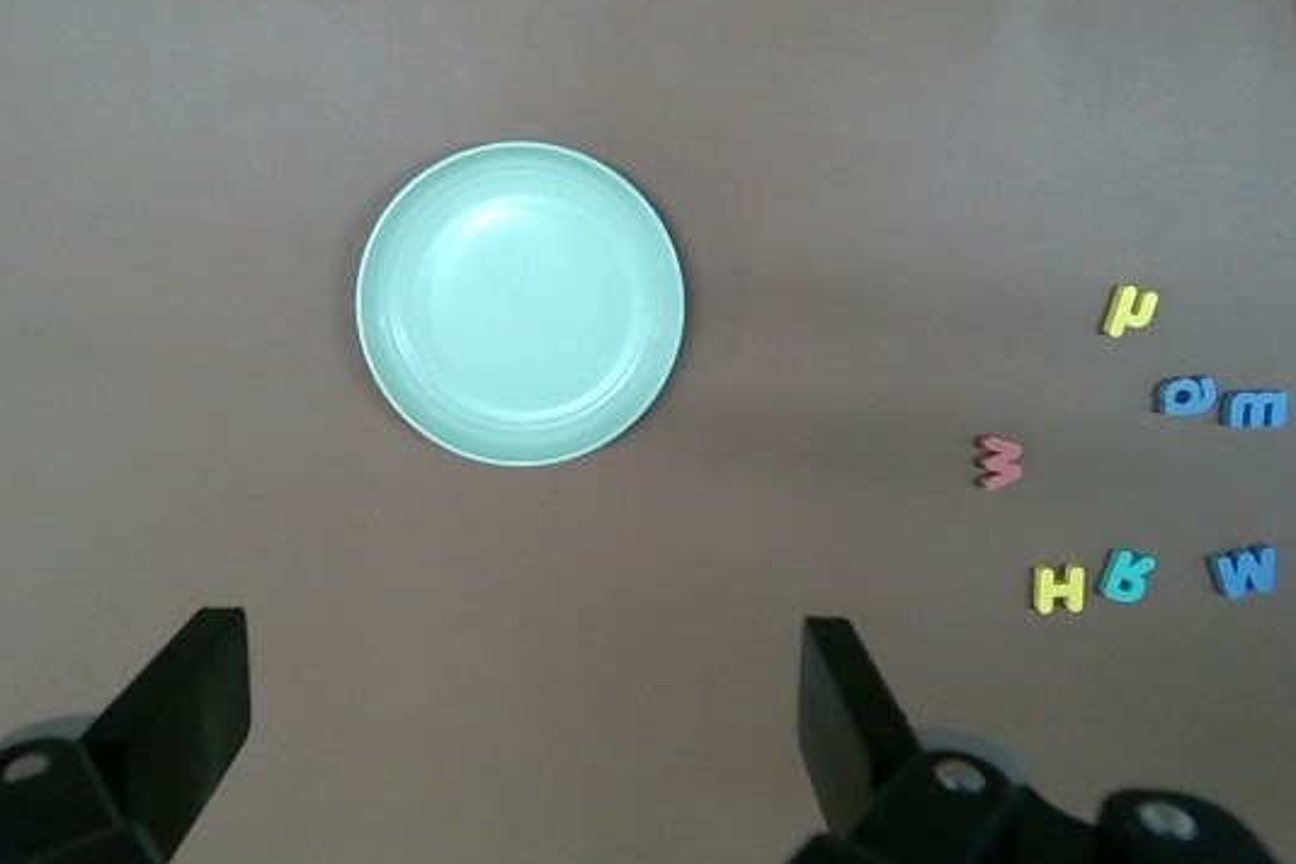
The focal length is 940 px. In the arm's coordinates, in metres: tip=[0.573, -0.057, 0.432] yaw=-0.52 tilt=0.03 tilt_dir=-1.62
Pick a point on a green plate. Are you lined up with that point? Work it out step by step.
Green plate: at (523, 304)
Going straight down, the gripper lands at: (560, 327)
Offset right in the picture: about -0.022 m
Offset up in the picture: about 0.015 m
Picture right, in the arm's axes = (cos(yaw), sin(yaw)) = (cos(-0.52), sin(-0.52)) = (0.868, -0.497)
Picture up, in the arm's axes = (-sin(yaw), cos(yaw)) = (0.497, 0.868)
Move = offset right * picture right + offset up * picture up = -0.022 * (0.868, -0.497) + 0.015 * (0.497, 0.868) = (-0.012, 0.024) m
Target = tip + move = (0.573, -0.057) + (-0.012, 0.024) = (0.561, -0.033) m
Distance to move = sqrt((-0.012)^2 + 0.024^2) = 0.027 m
Lined up (within 0.02 m)? 0.027 >= 0.02, so no
